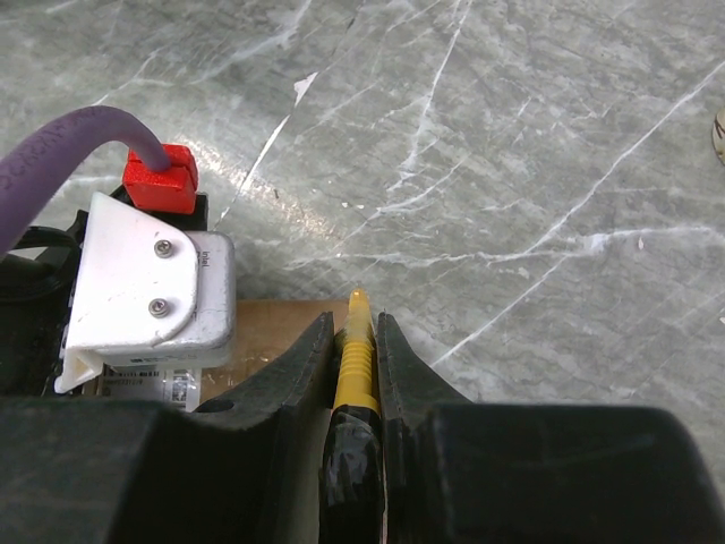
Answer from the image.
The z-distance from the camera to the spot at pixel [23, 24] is 32.3 centimetres.
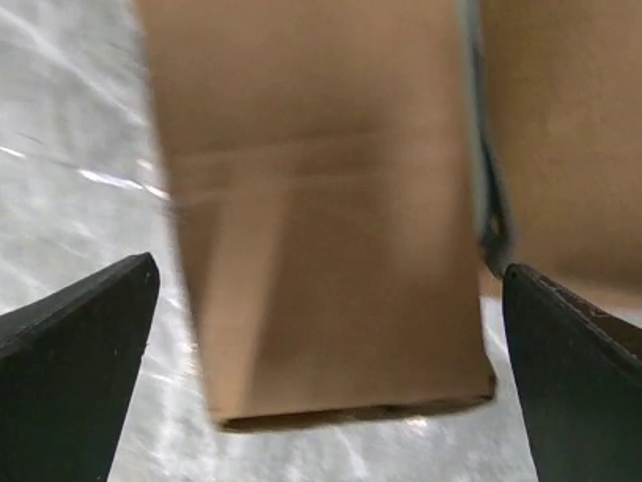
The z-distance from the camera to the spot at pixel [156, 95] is 13.4 centimetres.
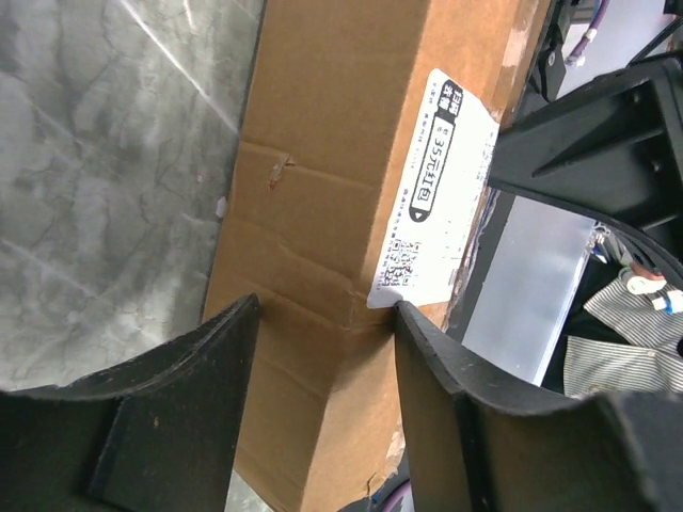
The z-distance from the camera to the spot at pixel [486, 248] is 36.7 centimetres.
